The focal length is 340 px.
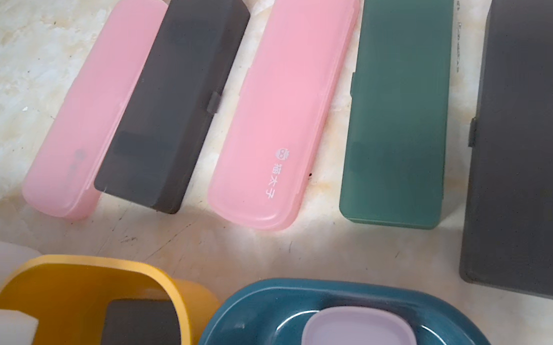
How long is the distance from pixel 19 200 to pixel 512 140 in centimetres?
46.3

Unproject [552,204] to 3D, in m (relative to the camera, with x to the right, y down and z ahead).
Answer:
(0.170, 0.018, 0.180)

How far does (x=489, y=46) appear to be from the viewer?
22.9cm

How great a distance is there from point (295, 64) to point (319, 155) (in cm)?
7.7

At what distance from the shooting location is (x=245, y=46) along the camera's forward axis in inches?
13.77

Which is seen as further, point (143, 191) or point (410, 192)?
point (143, 191)

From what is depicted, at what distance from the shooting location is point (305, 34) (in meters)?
0.305

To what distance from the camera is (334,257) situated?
24.8 cm

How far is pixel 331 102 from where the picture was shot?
29.0 centimetres

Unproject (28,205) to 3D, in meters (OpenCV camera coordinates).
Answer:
(-0.247, 0.034, 0.393)

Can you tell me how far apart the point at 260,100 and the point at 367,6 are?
11.5cm

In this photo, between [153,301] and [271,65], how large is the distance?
0.202 meters

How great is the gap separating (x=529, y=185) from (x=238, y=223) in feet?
0.685

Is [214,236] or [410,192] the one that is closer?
[410,192]

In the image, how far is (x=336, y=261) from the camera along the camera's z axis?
24.6cm

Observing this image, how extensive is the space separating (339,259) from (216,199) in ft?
0.360

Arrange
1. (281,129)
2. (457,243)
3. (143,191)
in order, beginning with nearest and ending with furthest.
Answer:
(457,243) → (281,129) → (143,191)

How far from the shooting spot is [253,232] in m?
0.282

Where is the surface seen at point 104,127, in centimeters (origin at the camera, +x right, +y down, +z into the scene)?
(-16.0, -3.9, 36.4)

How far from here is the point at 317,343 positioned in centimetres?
21.3

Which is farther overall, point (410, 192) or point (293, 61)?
point (293, 61)

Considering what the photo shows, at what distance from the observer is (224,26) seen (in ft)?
1.098

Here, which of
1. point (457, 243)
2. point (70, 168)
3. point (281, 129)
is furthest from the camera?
point (70, 168)
